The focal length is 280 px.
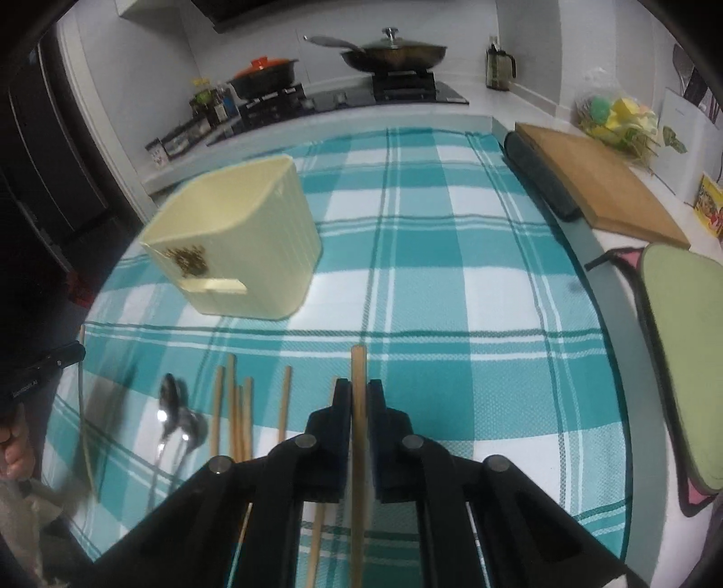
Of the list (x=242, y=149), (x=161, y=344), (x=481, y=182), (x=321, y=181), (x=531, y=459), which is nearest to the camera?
(x=531, y=459)

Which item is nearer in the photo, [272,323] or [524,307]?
[524,307]

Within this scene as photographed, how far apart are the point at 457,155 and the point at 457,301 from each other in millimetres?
347

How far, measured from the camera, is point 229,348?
271 mm

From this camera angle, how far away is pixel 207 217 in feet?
0.990

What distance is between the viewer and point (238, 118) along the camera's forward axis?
2.751ft

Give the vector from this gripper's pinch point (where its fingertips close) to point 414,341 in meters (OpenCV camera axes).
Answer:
(0.050, -0.011, 0.113)

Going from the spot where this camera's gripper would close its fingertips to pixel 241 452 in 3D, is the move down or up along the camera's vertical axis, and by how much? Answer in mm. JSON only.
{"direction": "down", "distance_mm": 84}

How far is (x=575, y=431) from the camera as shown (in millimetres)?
162

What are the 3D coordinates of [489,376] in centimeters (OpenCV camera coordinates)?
(11.1, 5.4, 20.9)

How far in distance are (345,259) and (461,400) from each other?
0.649 feet

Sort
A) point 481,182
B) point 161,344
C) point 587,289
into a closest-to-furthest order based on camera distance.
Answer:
point 587,289, point 161,344, point 481,182

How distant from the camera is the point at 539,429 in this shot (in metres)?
0.174

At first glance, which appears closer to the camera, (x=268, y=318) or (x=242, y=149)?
(x=268, y=318)

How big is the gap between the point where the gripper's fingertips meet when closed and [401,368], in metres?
0.108

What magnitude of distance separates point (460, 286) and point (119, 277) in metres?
0.624

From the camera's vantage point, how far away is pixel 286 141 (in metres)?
0.560

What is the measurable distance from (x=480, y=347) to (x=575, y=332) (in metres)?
0.109

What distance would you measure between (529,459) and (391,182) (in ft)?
1.324

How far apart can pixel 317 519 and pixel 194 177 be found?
843 mm

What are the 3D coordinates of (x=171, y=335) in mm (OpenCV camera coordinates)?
(-237, 29, 298)

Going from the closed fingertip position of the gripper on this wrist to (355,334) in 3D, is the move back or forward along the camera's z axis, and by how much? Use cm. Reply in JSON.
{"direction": "forward", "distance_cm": 12.7}

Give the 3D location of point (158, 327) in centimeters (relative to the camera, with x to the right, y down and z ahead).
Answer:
(-27.3, 2.0, 31.3)

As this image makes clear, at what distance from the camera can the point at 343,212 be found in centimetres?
37.0

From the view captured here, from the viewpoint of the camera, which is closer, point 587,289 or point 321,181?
point 587,289

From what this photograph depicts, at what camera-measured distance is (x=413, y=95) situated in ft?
1.905

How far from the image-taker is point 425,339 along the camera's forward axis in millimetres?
241
